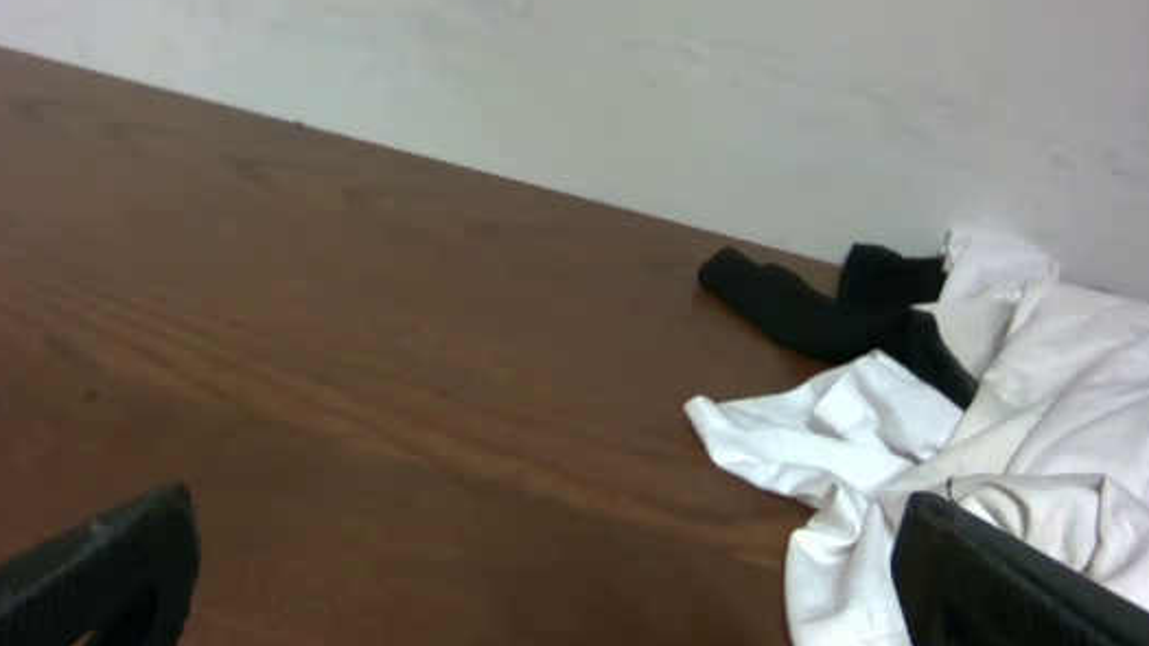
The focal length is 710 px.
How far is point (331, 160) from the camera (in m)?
0.591
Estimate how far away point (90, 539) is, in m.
0.075
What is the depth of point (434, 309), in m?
0.433
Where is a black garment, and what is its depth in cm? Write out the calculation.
Position in the image: (830, 331)
Edge pixels: (699, 279), (957, 363)
Apparent size = √((957 − 699)² + (363 − 279)²) = 271 px
Actual size ≈ 17.4 cm
Depth = focal length × actual size ÷ apparent size = 710 × 17.4 ÷ 271 = 45.6 cm
